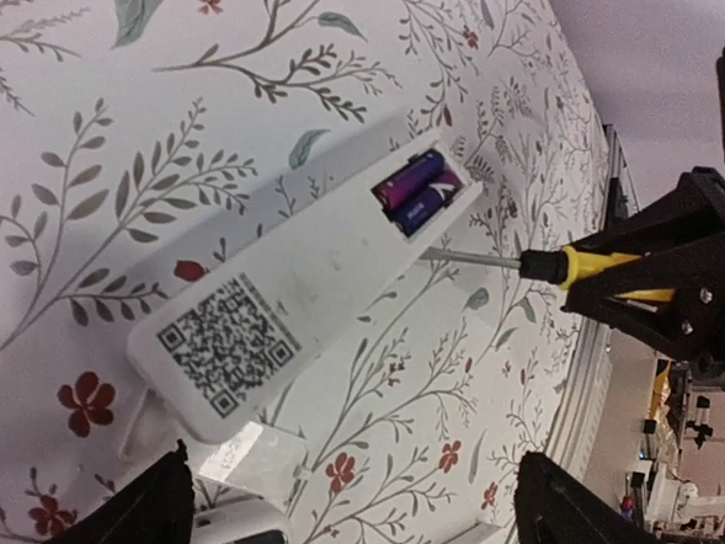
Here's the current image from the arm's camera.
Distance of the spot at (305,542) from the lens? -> Roughly 0.14 m.
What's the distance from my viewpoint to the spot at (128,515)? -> Roughly 0.06 m.
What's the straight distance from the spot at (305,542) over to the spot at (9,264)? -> Roughly 0.14 m.
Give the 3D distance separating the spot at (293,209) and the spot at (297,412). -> Roughly 0.07 m.
